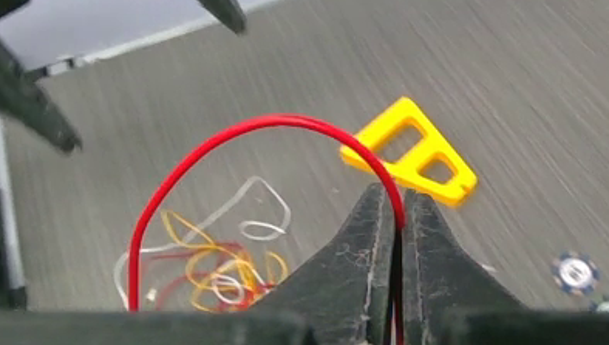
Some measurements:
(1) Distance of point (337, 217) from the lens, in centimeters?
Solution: Estimated at 64.1 cm.
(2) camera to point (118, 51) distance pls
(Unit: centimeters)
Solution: Point (118, 51) sits about 82.2 cm away.
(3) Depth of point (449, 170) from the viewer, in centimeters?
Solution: Roughly 64.9 cm from the viewpoint.
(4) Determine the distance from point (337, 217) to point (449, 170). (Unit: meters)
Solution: Close to 0.118 m.
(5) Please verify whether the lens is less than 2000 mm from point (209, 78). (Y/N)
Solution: Y.
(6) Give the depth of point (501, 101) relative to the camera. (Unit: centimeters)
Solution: Point (501, 101) sits about 69.2 cm away.
